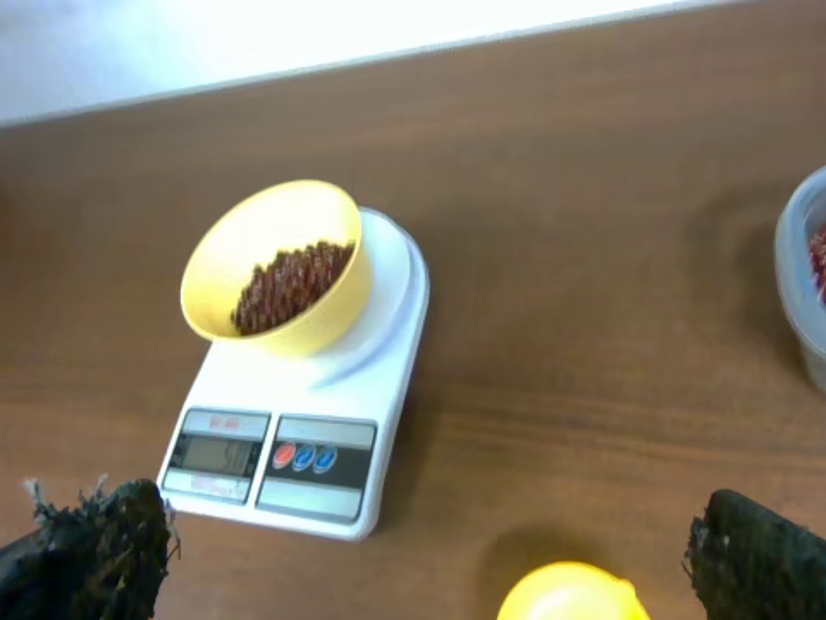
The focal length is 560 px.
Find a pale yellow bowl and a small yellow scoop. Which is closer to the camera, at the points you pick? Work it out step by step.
Pale yellow bowl: pixel (298, 214), depth ≈ 37.6 cm
Small yellow scoop: pixel (570, 591), depth ≈ 23.4 cm
Comparison: 23.4 < 37.6
Closer: small yellow scoop
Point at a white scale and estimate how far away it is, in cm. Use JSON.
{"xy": [279, 448], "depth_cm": 33.2}
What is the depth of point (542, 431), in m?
0.311
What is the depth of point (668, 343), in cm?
31.8
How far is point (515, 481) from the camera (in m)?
0.299
